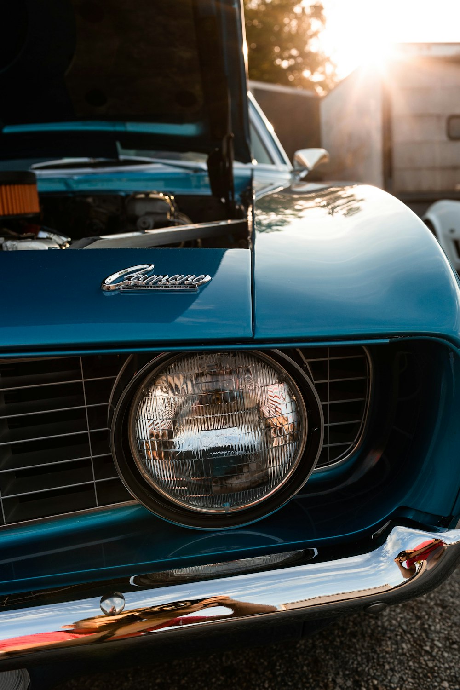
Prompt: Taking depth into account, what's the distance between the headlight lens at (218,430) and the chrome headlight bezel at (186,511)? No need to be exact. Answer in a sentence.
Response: It comes to 9 centimetres.

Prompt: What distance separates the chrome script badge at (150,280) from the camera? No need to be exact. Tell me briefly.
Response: Somewhere near 78 centimetres.

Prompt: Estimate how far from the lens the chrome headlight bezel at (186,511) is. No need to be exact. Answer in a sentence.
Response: It's 79 centimetres away.

